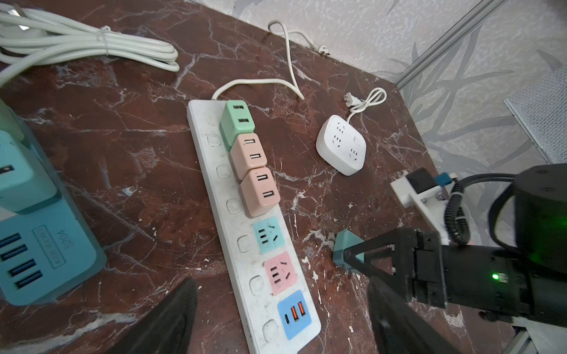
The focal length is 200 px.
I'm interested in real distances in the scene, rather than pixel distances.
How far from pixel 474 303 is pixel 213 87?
410 mm

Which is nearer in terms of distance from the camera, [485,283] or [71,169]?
[485,283]

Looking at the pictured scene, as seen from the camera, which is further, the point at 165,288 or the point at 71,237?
the point at 165,288

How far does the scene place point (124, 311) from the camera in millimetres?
180

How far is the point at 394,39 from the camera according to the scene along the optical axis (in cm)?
59.3

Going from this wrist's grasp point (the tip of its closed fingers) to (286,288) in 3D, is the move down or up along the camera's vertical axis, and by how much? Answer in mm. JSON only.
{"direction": "down", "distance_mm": 68}

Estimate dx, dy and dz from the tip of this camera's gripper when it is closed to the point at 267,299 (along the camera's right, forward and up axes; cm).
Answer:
(-1.5, 11.7, -7.2)

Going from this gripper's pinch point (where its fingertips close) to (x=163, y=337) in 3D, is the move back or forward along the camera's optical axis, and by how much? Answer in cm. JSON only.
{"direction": "back", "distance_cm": 2.4}

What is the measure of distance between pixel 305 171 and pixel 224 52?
256mm

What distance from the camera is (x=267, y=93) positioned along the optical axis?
38.0 cm

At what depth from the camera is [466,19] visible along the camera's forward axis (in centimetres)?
56.3

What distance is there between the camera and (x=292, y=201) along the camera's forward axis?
1.021 feet

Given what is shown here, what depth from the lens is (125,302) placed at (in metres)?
0.183

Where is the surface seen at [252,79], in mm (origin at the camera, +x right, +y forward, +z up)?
(-55, 362, 164)

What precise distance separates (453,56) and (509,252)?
2.192 ft

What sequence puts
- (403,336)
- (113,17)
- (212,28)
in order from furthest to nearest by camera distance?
(212,28) → (113,17) → (403,336)

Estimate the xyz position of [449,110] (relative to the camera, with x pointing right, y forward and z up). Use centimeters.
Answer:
(52.1, 61.9, 19.1)

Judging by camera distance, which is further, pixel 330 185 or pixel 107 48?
pixel 330 185

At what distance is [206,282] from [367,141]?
0.432 metres

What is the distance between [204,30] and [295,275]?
0.414m

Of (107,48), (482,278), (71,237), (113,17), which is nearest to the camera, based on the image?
(71,237)

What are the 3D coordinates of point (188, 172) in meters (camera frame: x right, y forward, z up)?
(-0.121, 0.254, 0.004)

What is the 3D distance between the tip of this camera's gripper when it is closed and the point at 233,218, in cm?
14.5

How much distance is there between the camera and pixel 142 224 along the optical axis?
0.211 metres

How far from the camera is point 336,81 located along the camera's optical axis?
0.519 metres

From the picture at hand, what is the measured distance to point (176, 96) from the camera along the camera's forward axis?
0.288m

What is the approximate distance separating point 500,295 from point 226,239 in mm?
258
